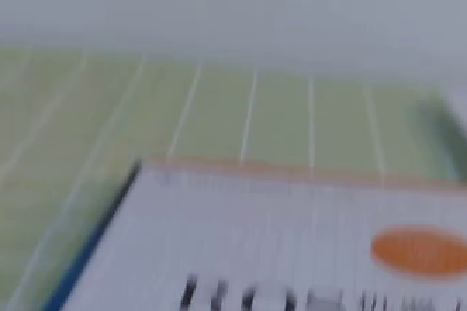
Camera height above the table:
228 mm
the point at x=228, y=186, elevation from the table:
34 mm
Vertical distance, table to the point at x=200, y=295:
34 mm
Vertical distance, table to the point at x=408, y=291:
35 mm
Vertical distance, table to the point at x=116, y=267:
34 mm
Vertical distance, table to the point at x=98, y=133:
0 mm
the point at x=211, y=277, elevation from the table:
34 mm
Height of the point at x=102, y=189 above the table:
0 mm
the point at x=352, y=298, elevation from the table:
35 mm
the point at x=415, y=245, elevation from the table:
35 mm
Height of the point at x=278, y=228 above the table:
34 mm
